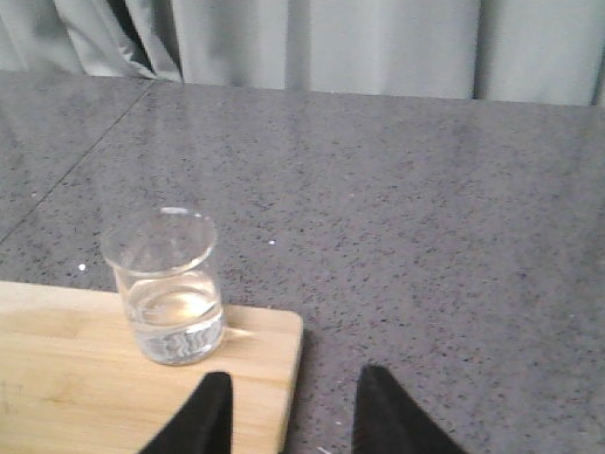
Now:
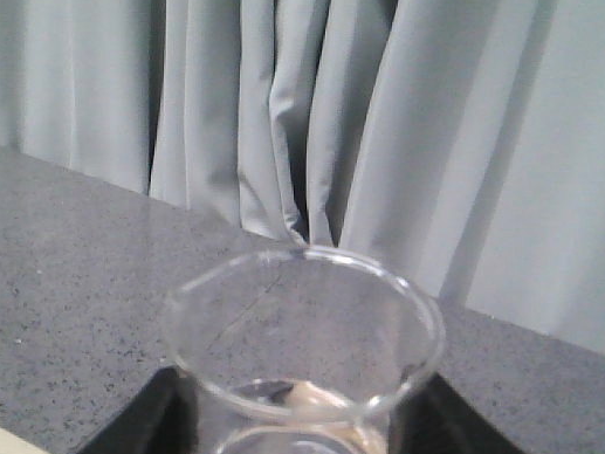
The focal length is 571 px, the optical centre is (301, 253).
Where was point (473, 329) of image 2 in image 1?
[315, 106]
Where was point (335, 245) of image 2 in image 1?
[177, 64]
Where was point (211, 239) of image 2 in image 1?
[57, 91]
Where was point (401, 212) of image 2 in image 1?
[228, 15]
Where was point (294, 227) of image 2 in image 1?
[133, 58]
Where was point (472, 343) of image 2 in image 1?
[314, 116]
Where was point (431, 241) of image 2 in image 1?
[263, 37]
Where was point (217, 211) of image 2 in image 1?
[55, 64]
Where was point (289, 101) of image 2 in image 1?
out of view
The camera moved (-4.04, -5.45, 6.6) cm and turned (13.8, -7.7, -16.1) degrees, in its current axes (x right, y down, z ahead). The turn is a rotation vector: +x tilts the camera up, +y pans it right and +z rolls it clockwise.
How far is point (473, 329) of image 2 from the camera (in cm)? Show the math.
In image 1: (315, 106)
Lens distortion: small
Corrected for the turn = (315, 106) rotated by (-13.8, 7.7, 16.1) degrees = (411, 264)
Disparity in y = 264 - 329 = -65 px
Pixels from centre = 264 - 253 = 11 px
Depth = (focal length * move down - pixels from centre * move ahead) / disparity = (571 * (-5.45) - 11 * 6.6) / (-65) = (-3111.95 - 72.6) / (-65) = -3184.55 / (-65) = 49.0 cm
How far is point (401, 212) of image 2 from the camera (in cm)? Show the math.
In image 1: (228, 15)
Lens distortion: small
Corrected for the turn = (228, 15) rotated by (-13.8, 7.7, 16.1) degrees = (352, 163)
Disparity in x = 352 - 401 = -49 px
Pixels from centre = 352 - 301 = 51 px
Depth = (focal length * move right - pixels from centre * move ahead) / disparity = (571 * (-4.04) - 51 * 6.6) / (-49) = (-2306.84 - 336.6) / (-49) = -2643.44 / (-49) = 53.9 cm
